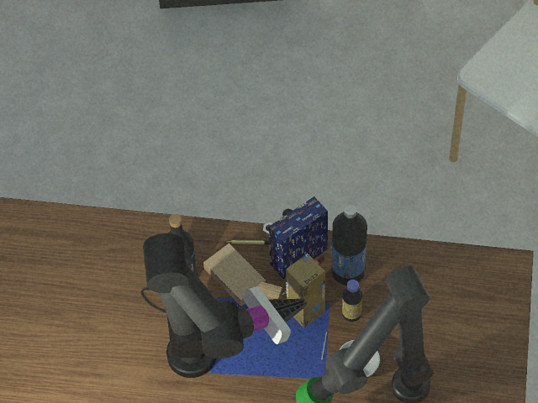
The distance from the camera to the bottle at <352, 301> is 14 feet.
The distance separating the box at <233, 273> and the bottle at <352, 301> is roughly 1 foot.
Between the box at <233, 273> and the spot at pixel <170, 155>, the more distant from the lens is the spot at pixel <170, 155>.
The spot at pixel <193, 352> sits 13 feet from the camera.
From where the picture was taken, the spot at pixel <479, 174> is about 17 feet away.
Checking the spot at pixel <65, 210> against the spot at pixel <392, 326>, the farther from the camera turns out to be the spot at pixel <65, 210>.
The real-world distance between the spot at pixel <65, 210> and the spot at pixel <193, 352> is approximately 2 feet.
Seen from the camera, the spot at pixel <225, 212> lies at a depth of 17 feet.
